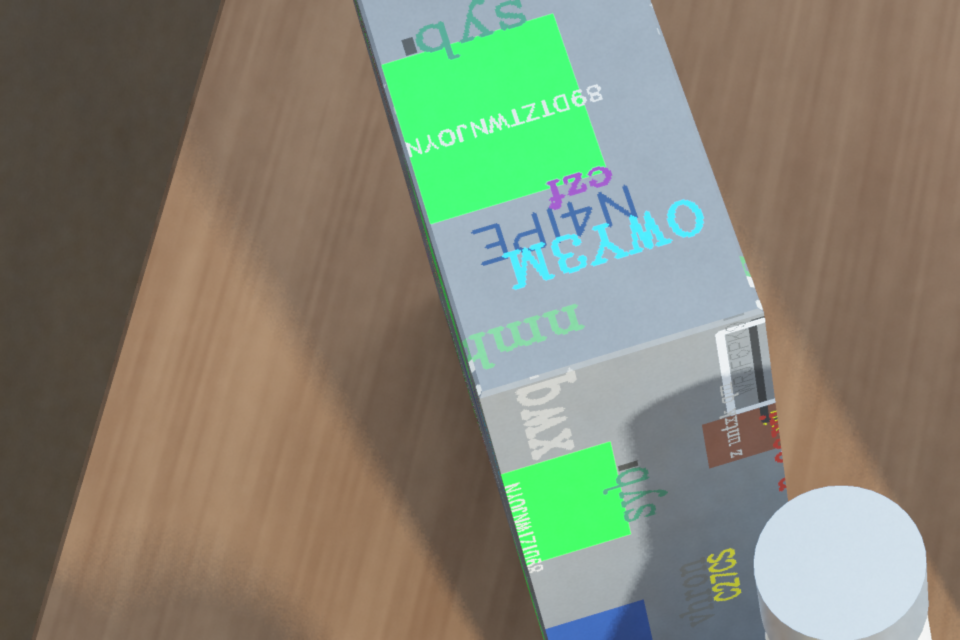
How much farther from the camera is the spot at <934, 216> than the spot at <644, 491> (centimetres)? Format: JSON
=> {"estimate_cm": 22.6}
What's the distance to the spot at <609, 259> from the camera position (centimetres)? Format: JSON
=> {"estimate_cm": 63.9}
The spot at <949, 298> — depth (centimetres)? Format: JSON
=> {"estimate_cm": 88.9}
